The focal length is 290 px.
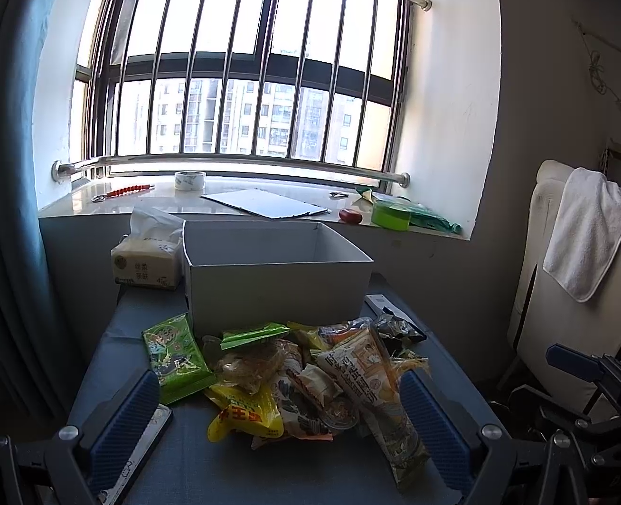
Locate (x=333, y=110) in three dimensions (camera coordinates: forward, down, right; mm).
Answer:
(991, -524, 92)

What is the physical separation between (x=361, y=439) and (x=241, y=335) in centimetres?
18.4

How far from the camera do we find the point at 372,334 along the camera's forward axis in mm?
334

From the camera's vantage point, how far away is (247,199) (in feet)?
2.394

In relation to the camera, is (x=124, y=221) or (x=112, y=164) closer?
(x=124, y=221)

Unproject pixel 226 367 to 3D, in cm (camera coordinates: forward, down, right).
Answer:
(30.1, 12.9, -9.4)

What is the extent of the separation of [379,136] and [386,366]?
106.7 centimetres

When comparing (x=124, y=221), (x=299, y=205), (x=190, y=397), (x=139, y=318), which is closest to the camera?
(x=190, y=397)

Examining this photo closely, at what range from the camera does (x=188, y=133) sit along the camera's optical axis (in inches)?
35.70

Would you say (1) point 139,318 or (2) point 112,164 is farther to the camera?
(2) point 112,164

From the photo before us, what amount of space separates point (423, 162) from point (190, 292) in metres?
0.981

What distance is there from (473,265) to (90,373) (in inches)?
38.87

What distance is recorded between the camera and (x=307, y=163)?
3.391 feet

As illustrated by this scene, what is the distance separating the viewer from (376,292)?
2.092ft

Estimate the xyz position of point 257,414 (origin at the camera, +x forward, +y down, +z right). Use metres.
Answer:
(0.254, 0.159, -0.050)

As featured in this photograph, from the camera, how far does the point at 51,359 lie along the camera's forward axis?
1.511 ft

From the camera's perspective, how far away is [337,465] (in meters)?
0.245

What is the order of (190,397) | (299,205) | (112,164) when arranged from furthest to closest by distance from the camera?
(112,164) → (299,205) → (190,397)

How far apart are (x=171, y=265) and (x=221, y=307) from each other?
166mm

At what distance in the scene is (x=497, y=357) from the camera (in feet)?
3.565

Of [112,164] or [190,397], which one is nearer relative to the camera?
[190,397]

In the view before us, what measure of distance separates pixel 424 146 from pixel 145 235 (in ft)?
3.254

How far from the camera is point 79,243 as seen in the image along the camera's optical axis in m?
0.514
